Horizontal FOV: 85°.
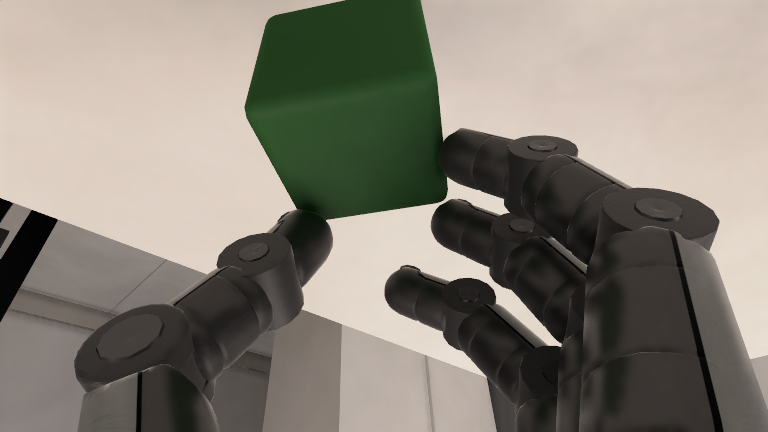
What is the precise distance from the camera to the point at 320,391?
147.3cm

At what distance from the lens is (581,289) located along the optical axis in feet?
0.298

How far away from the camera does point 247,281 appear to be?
0.104 meters

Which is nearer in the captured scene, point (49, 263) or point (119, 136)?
point (119, 136)

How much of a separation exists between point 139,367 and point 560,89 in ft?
0.722

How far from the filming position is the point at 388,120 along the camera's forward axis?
0.358 feet

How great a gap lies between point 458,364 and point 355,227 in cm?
31.9

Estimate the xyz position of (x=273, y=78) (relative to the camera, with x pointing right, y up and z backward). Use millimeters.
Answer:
(-29, 36, -111)

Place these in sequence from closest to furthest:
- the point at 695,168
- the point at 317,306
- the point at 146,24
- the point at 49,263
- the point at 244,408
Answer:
the point at 146,24 → the point at 695,168 → the point at 317,306 → the point at 49,263 → the point at 244,408

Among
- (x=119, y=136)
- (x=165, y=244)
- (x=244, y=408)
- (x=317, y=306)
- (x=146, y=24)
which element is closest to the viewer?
(x=146, y=24)

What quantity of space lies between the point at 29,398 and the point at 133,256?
701mm

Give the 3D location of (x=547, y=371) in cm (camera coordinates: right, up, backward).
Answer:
(3.9, -3.7, -10.0)

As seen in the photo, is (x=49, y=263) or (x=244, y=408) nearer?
(x=49, y=263)

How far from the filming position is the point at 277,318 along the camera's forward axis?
113 millimetres

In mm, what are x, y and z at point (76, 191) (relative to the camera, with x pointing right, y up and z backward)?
(-195, 16, -268)

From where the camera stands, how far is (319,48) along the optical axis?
116 millimetres

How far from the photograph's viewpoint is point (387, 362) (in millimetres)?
1632

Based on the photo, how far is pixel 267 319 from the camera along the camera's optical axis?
106 mm

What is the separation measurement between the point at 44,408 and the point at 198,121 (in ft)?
6.779

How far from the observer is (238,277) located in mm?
103

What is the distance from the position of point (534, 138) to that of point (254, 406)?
8.322 ft

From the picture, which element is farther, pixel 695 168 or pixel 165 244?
pixel 165 244

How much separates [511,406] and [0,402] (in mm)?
2079
